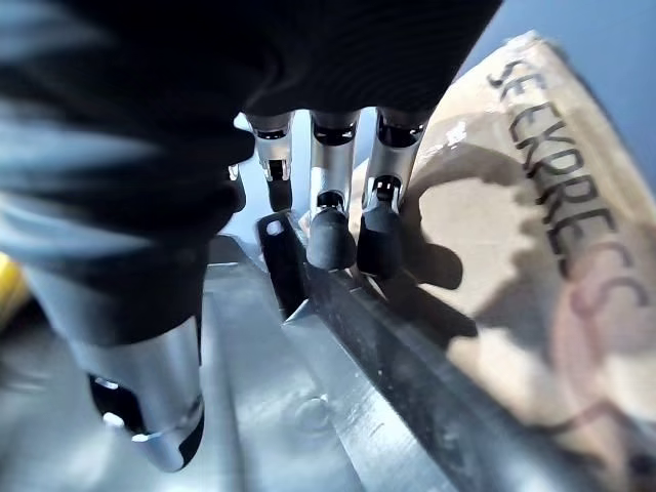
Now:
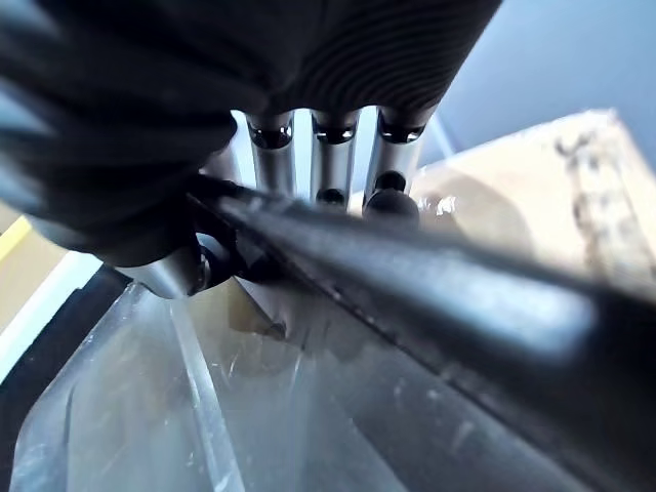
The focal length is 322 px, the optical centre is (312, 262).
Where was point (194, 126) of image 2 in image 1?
on the gripper
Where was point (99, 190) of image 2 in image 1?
on the gripper
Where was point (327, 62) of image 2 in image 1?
on the gripper
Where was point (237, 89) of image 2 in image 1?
on the gripper
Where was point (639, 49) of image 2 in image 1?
out of view
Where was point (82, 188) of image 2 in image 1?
on the gripper
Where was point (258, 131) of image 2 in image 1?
on the gripper
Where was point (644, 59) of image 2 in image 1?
out of view
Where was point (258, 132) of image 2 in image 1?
on the gripper
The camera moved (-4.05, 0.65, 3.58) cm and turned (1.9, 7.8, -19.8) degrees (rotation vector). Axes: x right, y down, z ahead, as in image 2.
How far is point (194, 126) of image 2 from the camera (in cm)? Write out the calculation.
Same point in image 1: it moves with the camera, so can't triangulate
Estimated depth ≈ 6.7 cm
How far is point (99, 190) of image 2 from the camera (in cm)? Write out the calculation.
Same point in image 1: it moves with the camera, so can't triangulate
Estimated depth ≈ 7.0 cm
